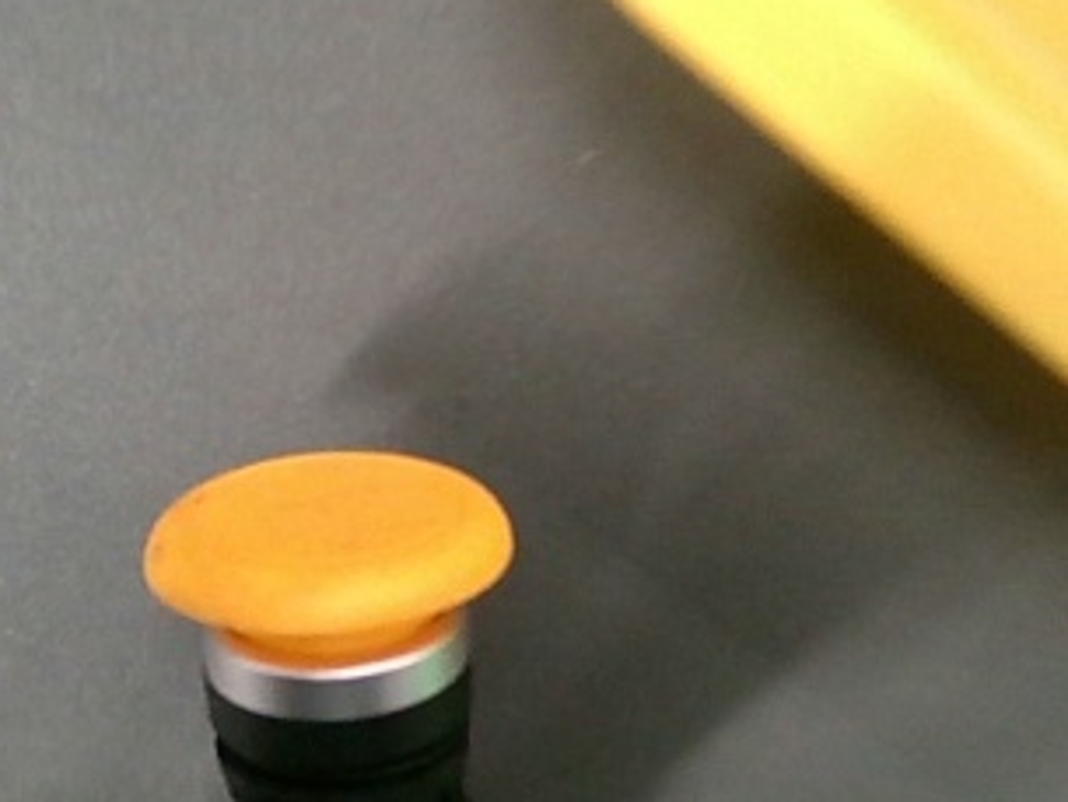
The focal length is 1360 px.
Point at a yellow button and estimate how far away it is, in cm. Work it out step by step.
Pixel: (334, 558)
Edge pixels: (145, 558), (509, 558)
Size in the image = 509 - 145 = 364 px
Physical size: about 3.8 cm
Depth = focal length * physical size / size in the image = 1360 * 3.8 / 364 = 14.2 cm
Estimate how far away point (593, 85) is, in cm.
16.5
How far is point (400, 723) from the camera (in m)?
0.14
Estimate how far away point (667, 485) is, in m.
0.18
